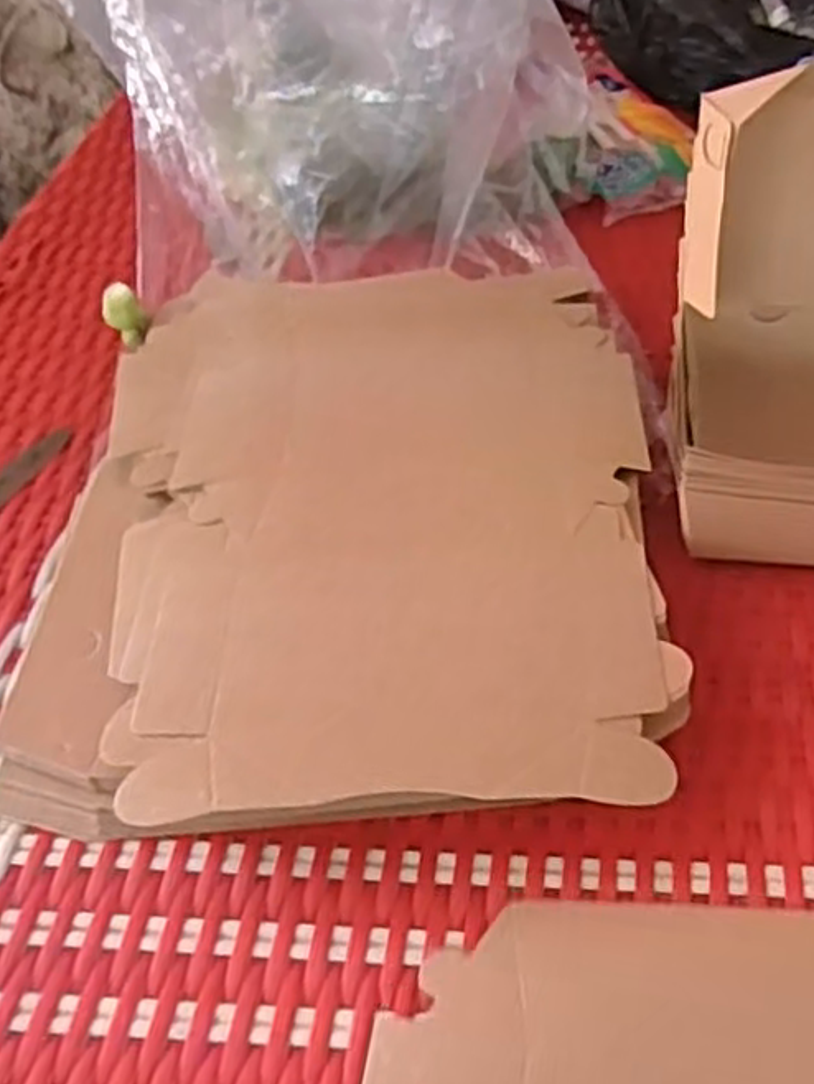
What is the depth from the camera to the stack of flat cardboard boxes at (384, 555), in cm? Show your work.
Edge pixels: (1, 707), (691, 707)
Actual size across the line of sight ~ 32.1 cm
Size in pixels = 691 - 1 = 690 px
Focal length ~ 1060 px
Depth = focal length * actual size / size in pixels = 1060 * 32.1 / 690 = 49.3 cm
